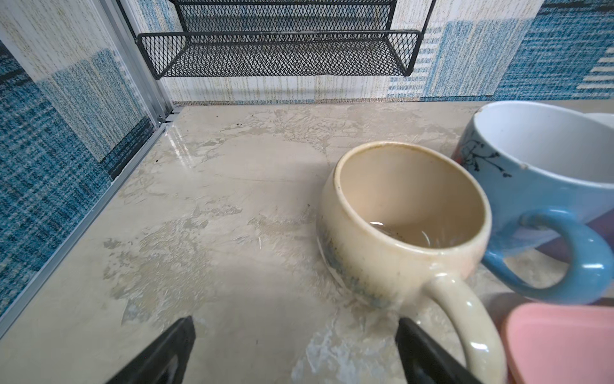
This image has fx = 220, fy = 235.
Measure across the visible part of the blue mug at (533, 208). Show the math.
Real size ≈ 12.4 cm
Edges: (533, 102), (533, 298)
Size in pixels = 298 - 102 = 196 px
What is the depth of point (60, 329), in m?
0.164
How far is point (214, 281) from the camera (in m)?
0.184
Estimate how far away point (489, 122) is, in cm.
15.7
